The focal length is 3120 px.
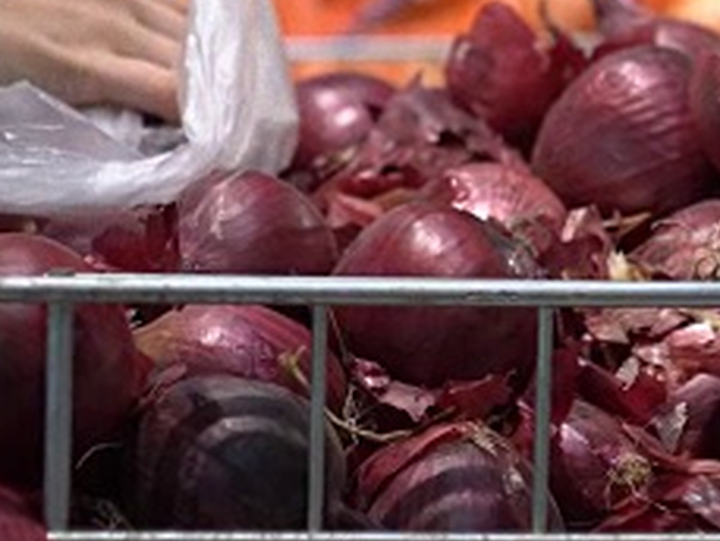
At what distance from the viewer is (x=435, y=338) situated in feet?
3.91

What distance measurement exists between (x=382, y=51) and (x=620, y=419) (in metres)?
0.78

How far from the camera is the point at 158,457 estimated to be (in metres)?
1.11

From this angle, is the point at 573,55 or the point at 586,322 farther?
the point at 573,55

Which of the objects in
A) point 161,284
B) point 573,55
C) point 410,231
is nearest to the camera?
point 161,284

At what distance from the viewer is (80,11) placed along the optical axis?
1.25 m

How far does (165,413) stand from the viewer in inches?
44.0

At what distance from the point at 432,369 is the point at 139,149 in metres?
0.19

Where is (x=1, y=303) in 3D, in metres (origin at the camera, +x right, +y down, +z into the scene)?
(-0.12, 0.01, 1.06)

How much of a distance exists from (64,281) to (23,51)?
0.21m

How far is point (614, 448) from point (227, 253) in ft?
0.62

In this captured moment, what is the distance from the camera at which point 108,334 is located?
110cm

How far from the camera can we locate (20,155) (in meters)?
1.25

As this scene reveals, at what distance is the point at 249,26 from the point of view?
1390 millimetres

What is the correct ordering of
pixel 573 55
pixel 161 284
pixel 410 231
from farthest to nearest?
pixel 573 55
pixel 410 231
pixel 161 284

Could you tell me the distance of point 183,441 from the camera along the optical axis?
3.61 feet

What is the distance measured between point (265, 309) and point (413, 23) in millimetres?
1496

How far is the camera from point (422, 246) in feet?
4.05

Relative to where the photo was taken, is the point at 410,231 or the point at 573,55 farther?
the point at 573,55

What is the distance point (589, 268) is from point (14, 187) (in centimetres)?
25

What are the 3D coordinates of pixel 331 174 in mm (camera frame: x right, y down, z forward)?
(-14, -46, 1507)

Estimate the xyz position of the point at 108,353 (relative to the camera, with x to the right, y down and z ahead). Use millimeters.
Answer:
(-88, 29, 1097)
